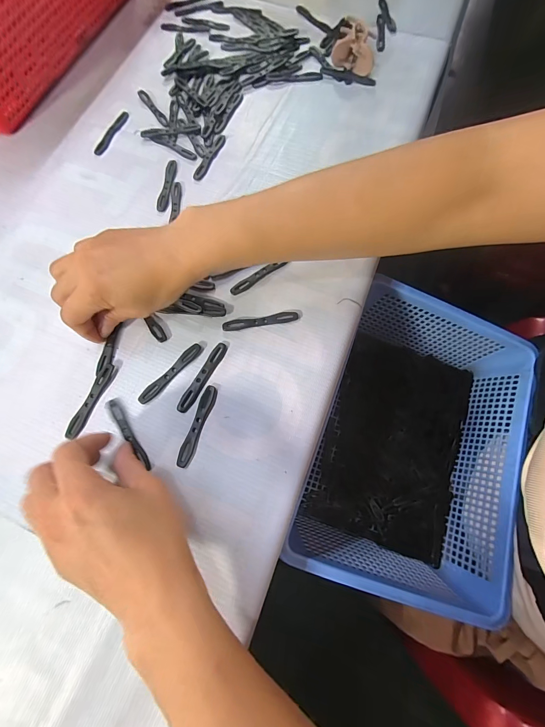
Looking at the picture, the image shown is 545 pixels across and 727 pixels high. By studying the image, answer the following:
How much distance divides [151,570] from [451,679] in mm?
408

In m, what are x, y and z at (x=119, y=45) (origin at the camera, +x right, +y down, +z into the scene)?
(-0.202, -0.421, 0.413)

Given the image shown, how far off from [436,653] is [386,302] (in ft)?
1.40

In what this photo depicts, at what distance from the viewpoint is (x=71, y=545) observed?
171 mm

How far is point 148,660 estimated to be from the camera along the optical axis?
158mm

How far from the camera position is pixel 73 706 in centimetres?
20.8

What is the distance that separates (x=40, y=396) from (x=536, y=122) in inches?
16.20

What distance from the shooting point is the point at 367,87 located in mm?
380

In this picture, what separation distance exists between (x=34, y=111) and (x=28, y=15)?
0.09 meters

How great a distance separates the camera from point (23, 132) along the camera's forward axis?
0.37m

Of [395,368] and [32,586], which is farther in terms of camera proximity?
[395,368]

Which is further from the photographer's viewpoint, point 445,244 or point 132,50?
point 132,50

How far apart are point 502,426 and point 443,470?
8.6 centimetres

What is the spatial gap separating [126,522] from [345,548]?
0.812 feet

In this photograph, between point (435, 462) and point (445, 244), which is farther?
point (435, 462)

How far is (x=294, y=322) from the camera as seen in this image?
0.29m

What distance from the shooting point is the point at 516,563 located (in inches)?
11.91

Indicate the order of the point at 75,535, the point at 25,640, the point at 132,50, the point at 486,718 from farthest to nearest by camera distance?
the point at 132,50 > the point at 486,718 > the point at 25,640 > the point at 75,535

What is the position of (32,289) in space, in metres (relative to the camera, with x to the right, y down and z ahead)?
(-0.236, -0.072, 0.306)

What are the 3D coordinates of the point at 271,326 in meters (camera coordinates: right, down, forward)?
(-0.001, -0.034, 0.288)

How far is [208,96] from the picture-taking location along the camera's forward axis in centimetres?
37.3

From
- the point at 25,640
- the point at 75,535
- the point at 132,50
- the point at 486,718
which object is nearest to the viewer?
the point at 75,535

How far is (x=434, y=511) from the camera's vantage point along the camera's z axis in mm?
378
